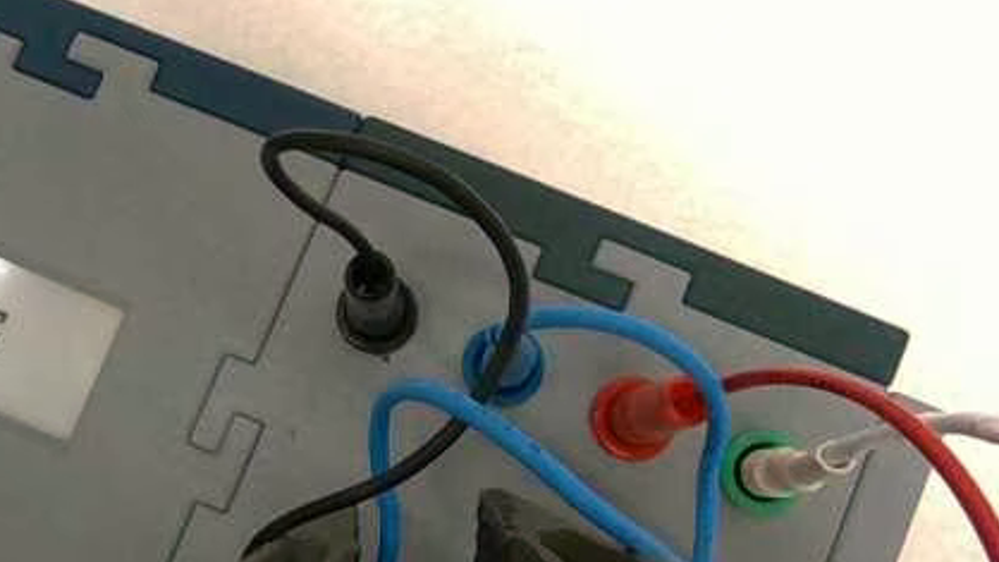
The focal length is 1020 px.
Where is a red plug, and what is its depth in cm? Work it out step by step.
Location: (646, 412)
Opposite edges: (647, 379), (647, 460)
Apparent size = 460 - 379 = 81 px
Physical size ≈ 1.4 cm
Depth = focal length · physical size / apparent size = 1020 · 1.4 / 81 = 17.6 cm
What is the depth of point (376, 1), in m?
0.275
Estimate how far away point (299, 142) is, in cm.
17.7
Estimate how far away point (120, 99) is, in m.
0.182
